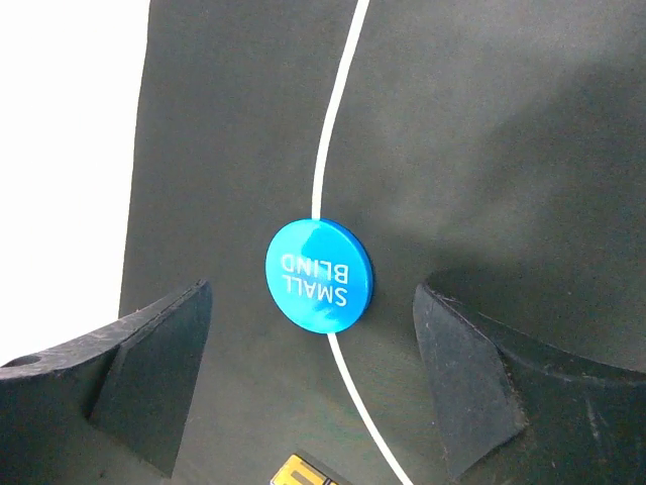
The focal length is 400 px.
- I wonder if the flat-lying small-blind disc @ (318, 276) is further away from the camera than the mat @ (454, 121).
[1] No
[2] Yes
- 2
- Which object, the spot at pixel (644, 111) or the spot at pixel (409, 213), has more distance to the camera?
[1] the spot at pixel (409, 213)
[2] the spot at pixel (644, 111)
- 1
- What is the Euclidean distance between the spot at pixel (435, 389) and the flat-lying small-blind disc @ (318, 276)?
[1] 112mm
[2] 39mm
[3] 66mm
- 3
